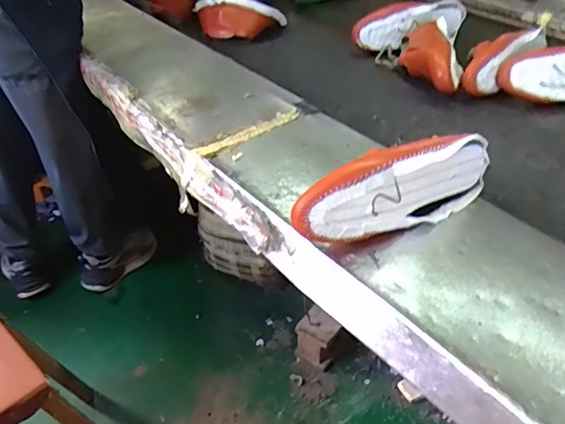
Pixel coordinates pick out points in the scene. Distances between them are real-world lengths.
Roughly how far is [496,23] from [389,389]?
0.949 metres

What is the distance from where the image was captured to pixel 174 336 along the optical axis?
4.294 ft

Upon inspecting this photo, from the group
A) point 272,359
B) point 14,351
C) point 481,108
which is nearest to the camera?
point 14,351

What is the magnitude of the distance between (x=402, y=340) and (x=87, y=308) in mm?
1166

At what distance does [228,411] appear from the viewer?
112.2 cm

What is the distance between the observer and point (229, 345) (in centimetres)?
128.4

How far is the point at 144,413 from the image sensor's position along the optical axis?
111.7 cm

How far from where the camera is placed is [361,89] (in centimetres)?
98.1

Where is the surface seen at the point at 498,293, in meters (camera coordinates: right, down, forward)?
(0.219, 0.084, 0.497)

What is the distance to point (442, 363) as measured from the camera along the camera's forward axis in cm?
43.3

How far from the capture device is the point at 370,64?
1108mm

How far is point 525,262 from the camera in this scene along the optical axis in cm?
53.3

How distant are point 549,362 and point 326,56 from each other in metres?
0.904

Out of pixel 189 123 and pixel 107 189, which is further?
pixel 107 189

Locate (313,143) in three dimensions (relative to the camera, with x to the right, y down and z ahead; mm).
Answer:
(43, -95, 712)

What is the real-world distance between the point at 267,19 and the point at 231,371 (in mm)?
881

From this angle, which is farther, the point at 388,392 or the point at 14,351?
the point at 388,392

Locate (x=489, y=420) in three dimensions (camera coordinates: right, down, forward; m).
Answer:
(0.176, 0.178, 0.403)

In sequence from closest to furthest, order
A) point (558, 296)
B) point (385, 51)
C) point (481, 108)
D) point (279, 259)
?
1. point (558, 296)
2. point (279, 259)
3. point (481, 108)
4. point (385, 51)

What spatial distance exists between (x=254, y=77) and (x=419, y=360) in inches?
31.08

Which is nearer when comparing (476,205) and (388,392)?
(476,205)

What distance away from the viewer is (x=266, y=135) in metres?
0.773

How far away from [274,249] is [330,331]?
26.03 inches
